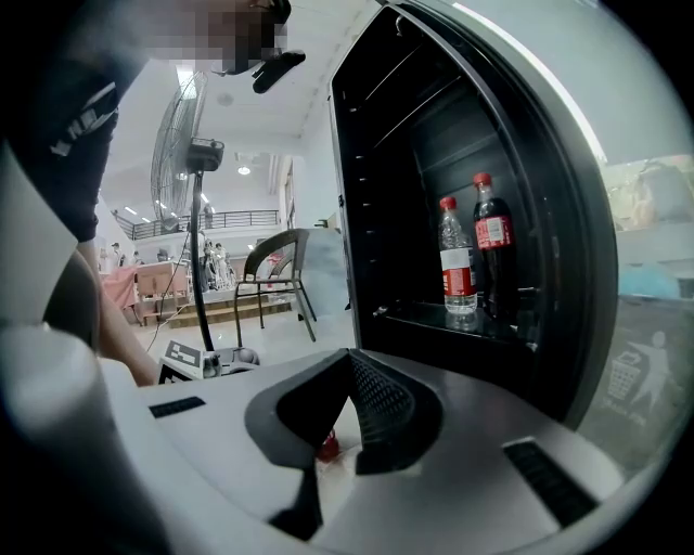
Prompt: How much distance separates the camera from the fridge shelf at (457, 324)? Round it.
Response: 9 inches.

Prompt: What's the straight distance from the fridge shelf at (457, 324) over to the point at (473, 145)? Round it.
Response: 19 inches.

Prompt: How far does the point at (326, 343) lie from the point of view of this shot? Round it.
Response: 35 inches.

Prompt: Compare the point at (436, 229) with the point at (264, 343): which one is closer to the camera?
Response: The point at (436, 229).

